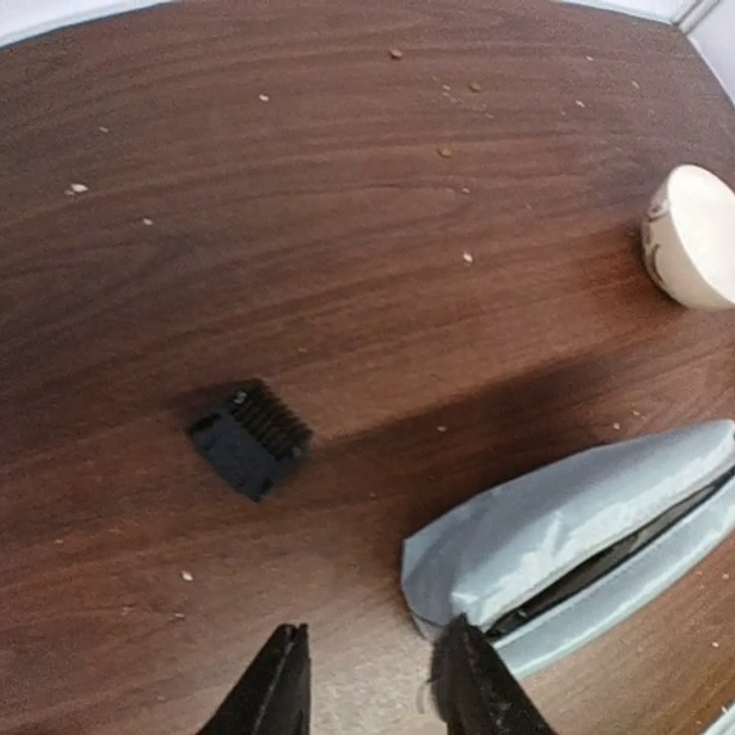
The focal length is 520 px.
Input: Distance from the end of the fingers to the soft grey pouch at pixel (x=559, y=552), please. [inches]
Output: I'd put it at 4.8 in.
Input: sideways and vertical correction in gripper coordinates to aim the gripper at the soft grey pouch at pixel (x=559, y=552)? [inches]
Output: The alignment correction needed for the soft grey pouch at pixel (x=559, y=552) in the end effector's frame is 2.9 in to the right and 2.1 in down.
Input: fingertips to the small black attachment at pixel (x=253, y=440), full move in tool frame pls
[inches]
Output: It's 2.5 in to the left, 1.8 in down and 6.2 in forward.
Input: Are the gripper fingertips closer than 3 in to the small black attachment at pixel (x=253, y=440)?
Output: No.
